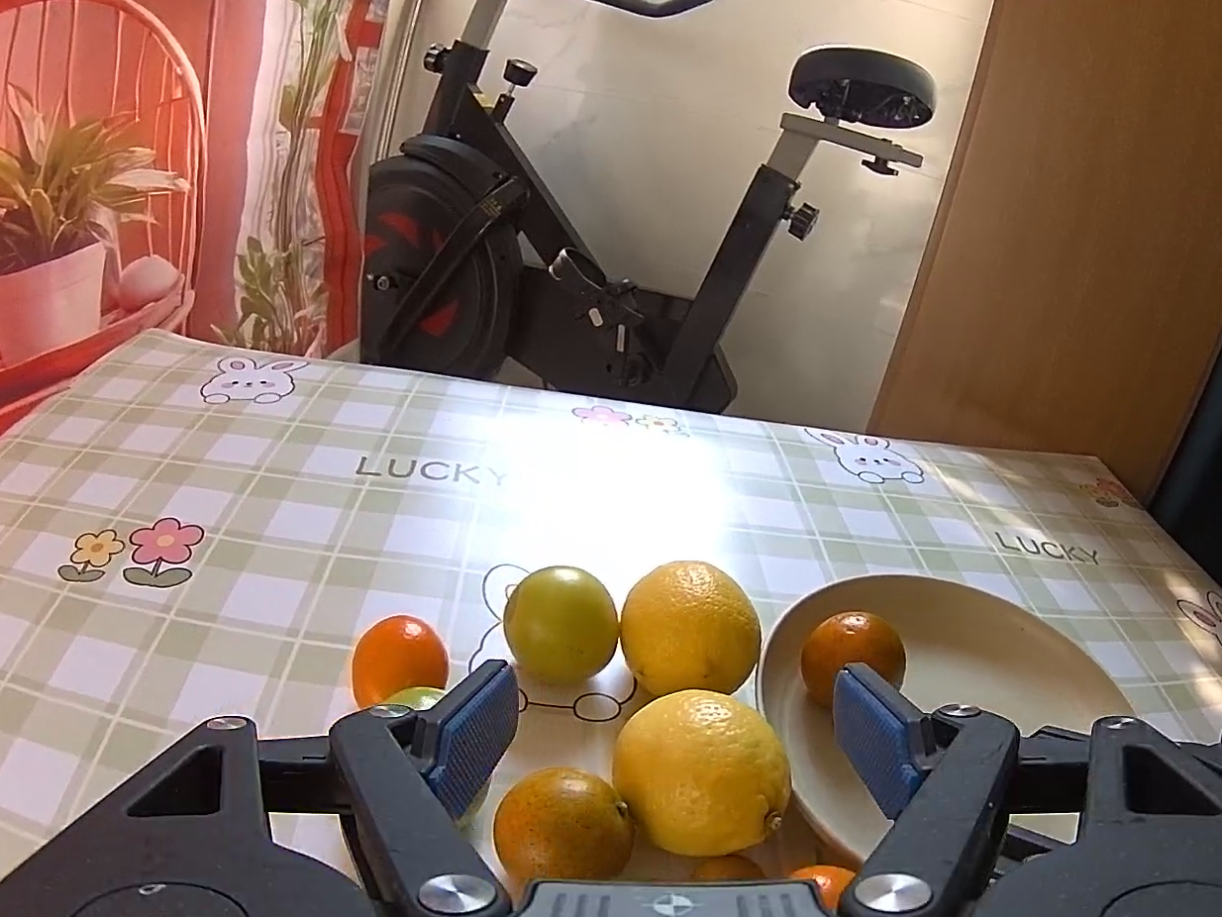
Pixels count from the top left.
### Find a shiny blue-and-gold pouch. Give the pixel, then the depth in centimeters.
Shiny blue-and-gold pouch not found

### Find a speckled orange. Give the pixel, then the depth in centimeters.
column 561, row 825, 19.9 centimetres

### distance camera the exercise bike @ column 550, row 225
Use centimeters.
110.6 centimetres

